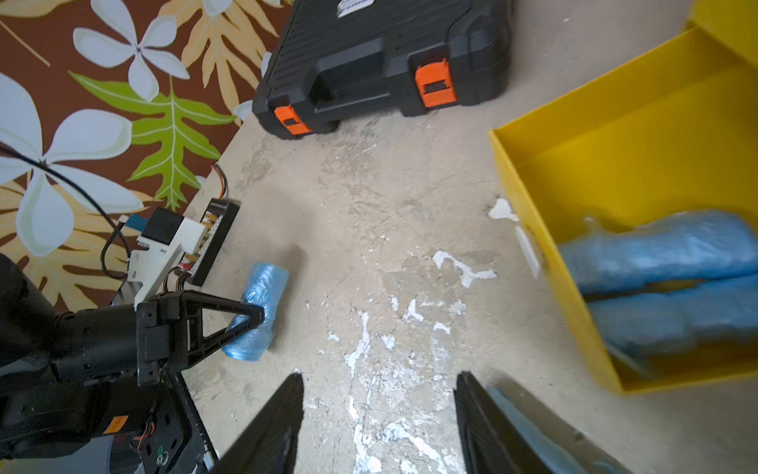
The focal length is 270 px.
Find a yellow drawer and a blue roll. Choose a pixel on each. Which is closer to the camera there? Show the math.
Yellow drawer: at (640, 149), depth ≈ 21.8 cm
Blue roll: at (653, 257), depth ≈ 16.7 cm
Compare the depths: 16.7 < 21.8
Closer: blue roll
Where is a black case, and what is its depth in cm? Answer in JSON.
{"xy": [343, 64], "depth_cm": 35.0}
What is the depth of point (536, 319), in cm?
21.5
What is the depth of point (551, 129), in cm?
22.9
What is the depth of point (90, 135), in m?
0.453
